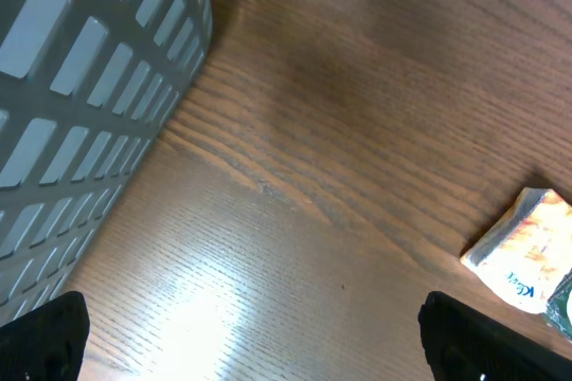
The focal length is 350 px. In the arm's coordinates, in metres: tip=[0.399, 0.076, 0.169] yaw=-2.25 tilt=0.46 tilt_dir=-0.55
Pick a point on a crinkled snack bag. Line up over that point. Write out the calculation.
Crinkled snack bag: pixel (531, 249)
Going straight down, the gripper lands at: (262, 233)
Error right in the picture ≈ 0.185 m
Error up in the picture ≈ -0.003 m
Picture right, in the arm's axes = (cos(yaw), sin(yaw)) = (cos(-2.25), sin(-2.25)) = (-0.628, -0.778)
Picture up, in the arm's axes = (-sin(yaw), cos(yaw)) = (0.778, -0.628)
Move = error right × picture right + error up × picture up = 0.185 × (-0.628, -0.778) + (-0.003) × (0.778, -0.628) = (-0.119, -0.142) m
Target = tip + move = (0.399, 0.076) + (-0.119, -0.142) = (0.280, -0.066) m
Length of the move = √((-0.119)² + (-0.142)²) = 0.185 m
Lined up before moving (within 0.02 m)? 0.185 ≥ 0.02, so no
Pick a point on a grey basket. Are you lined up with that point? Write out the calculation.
Grey basket: pixel (51, 78)
Going straight down, the gripper lands at: (262, 233)
Error right in the picture ≈ -0.067 m
Error up in the picture ≈ 0.070 m
Picture right, in the arm's axes = (cos(yaw), sin(yaw)) = (cos(-2.25), sin(-2.25)) = (-0.628, -0.778)
Picture up, in the arm's axes = (-sin(yaw), cos(yaw)) = (0.778, -0.628)
Move = error right × picture right + error up × picture up = -0.067 × (-0.628, -0.778) + 0.070 × (0.778, -0.628) = (0.097, 0.008) m
Target = tip + move = (0.399, 0.076) + (0.097, 0.008) = (0.496, 0.084) m
Length of the move = √(0.097² + 0.008²) = 0.097 m
Lined up (within 0.02 m)? 0.097 ≥ 0.02, so no
